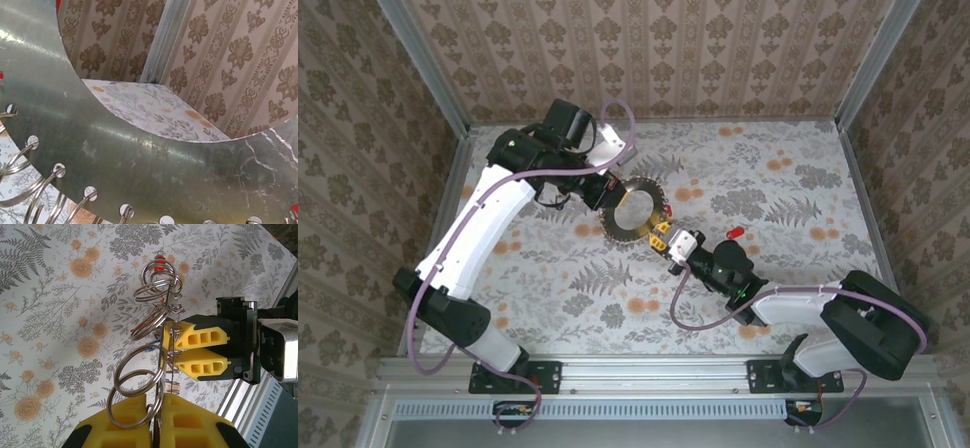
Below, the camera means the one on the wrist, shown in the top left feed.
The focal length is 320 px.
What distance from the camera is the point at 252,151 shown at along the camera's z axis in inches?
3.36

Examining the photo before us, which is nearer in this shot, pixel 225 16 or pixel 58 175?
pixel 58 175

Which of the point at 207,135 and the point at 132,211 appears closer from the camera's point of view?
the point at 132,211

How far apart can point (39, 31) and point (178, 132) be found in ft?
1.738

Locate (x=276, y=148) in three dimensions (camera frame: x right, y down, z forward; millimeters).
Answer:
(34, 10, 84)

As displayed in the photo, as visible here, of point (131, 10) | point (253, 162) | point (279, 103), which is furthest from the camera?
point (131, 10)

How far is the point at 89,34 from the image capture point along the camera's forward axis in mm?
747

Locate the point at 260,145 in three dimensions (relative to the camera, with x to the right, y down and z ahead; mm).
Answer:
(30, 9, 85)

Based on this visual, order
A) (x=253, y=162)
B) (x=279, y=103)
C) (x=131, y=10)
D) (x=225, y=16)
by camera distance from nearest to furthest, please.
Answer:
(x=253, y=162) → (x=279, y=103) → (x=225, y=16) → (x=131, y=10)

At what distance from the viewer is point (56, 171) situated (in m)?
0.095

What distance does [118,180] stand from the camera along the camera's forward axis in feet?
0.305

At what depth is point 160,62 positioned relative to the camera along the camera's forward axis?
34.46 inches

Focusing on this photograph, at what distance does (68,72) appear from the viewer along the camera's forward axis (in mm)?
93

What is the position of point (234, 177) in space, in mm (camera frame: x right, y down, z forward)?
(23, 18, 86)

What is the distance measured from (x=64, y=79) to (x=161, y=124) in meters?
0.529

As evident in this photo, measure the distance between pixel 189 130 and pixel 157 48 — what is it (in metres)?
0.305

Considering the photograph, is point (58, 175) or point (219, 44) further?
point (219, 44)

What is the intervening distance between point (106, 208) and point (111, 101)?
0.551m

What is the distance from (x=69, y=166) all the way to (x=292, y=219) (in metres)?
0.064

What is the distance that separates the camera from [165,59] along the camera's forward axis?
2.865 feet

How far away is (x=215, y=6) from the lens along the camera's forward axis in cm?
75.3

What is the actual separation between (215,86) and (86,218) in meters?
0.492

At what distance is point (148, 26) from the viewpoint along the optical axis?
82.4cm
